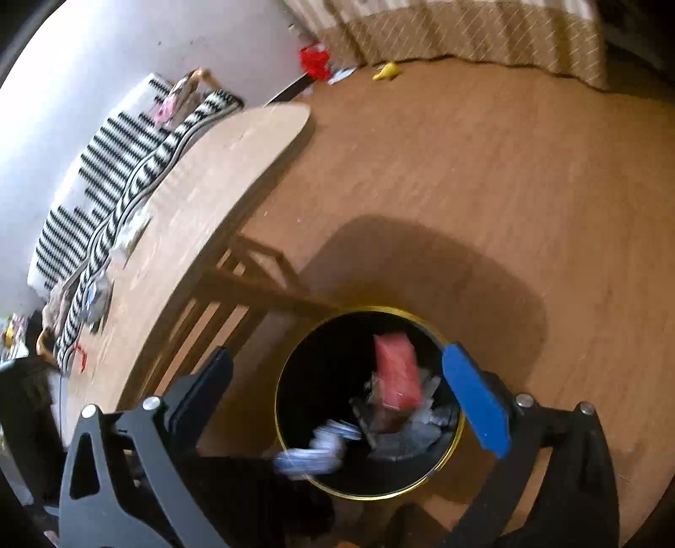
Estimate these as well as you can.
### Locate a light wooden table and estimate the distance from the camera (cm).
203,177, 32.3 cm

